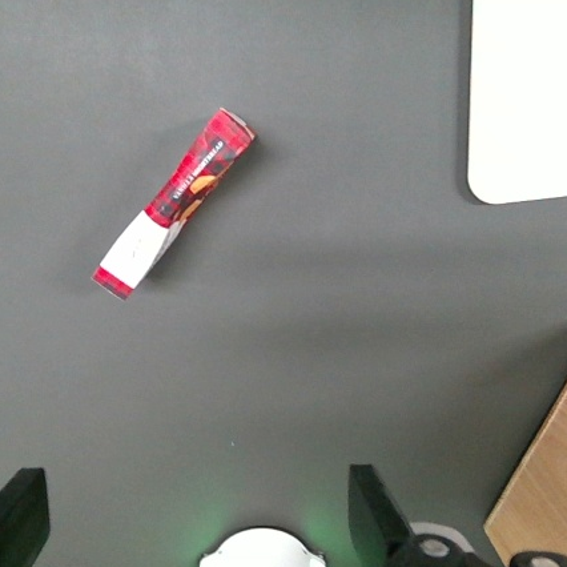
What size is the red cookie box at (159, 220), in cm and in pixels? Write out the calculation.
Real size: about 23.4 cm
Opposite edges: (106, 289), (240, 118)
Size in the image = sqrt((240 - 106)^2 + (289 - 118)^2) = 217 px
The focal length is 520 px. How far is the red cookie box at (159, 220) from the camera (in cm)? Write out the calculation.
Depth = focal length * real size / size in the image = 520 * 23.4 / 217 = 56.1 cm
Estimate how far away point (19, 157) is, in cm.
57.3
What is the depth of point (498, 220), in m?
0.59
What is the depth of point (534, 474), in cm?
65.3
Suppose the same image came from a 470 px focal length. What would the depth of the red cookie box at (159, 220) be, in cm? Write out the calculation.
Depth = focal length * real size / size in the image = 470 * 23.4 / 217 = 50.7 cm
